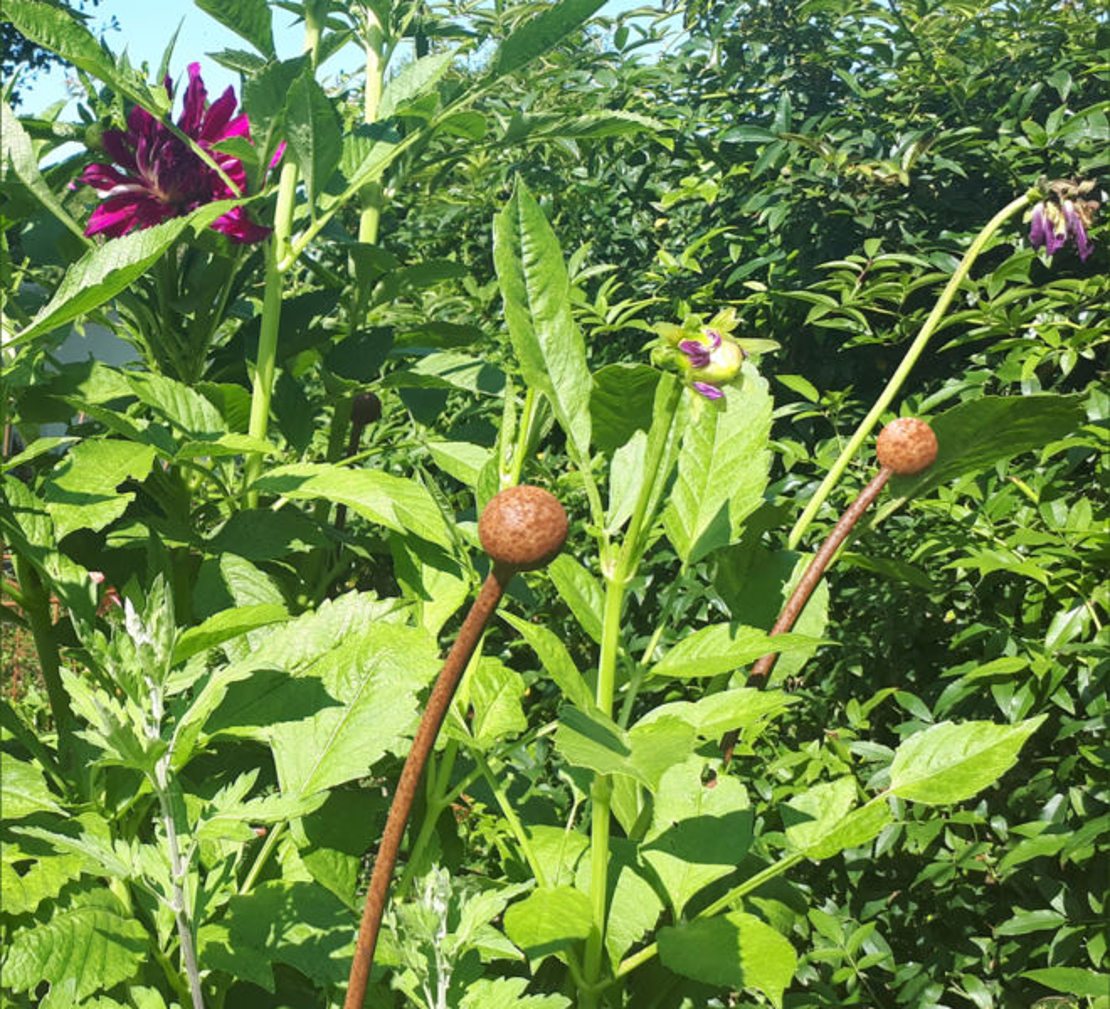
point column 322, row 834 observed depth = 35 inches
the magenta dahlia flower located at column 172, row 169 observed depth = 41 inches
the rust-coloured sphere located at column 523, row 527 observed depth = 26 inches
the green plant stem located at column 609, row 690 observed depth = 33 inches
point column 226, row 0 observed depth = 38 inches
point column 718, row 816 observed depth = 34 inches
